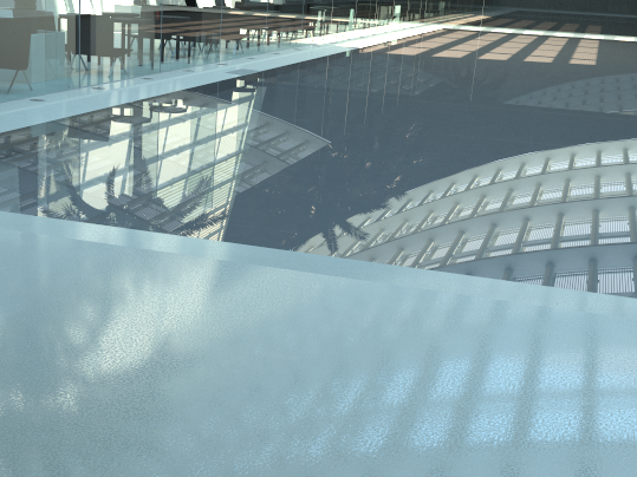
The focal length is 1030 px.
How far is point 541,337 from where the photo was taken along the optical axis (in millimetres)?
5194

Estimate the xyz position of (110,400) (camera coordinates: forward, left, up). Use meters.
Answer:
(3.97, 0.82, -0.64)

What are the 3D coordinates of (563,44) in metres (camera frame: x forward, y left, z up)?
(33.89, -7.51, 5.92)

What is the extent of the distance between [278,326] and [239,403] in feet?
3.27

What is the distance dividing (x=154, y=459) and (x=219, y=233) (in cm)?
354

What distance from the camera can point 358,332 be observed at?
16.5 ft

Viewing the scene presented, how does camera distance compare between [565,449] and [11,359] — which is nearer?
[565,449]

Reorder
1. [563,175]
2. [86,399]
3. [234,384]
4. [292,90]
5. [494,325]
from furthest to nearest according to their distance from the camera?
[292,90] → [563,175] → [494,325] → [234,384] → [86,399]

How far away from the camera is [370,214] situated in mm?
7872

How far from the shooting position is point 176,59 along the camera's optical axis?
1741cm

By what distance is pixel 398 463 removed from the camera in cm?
365

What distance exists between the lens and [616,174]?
34.2ft

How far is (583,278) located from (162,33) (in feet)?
37.7

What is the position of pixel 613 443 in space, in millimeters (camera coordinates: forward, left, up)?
(3997, -1127, -788)

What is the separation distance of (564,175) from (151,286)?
5.72m

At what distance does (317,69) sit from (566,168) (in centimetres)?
989

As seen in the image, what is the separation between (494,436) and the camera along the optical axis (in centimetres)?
396

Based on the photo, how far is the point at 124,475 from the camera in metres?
3.37

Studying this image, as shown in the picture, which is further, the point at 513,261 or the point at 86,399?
the point at 513,261

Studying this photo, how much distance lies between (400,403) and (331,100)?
11.0 metres

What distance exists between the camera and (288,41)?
23.8 m

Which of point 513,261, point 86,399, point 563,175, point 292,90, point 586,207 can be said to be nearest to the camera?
point 86,399
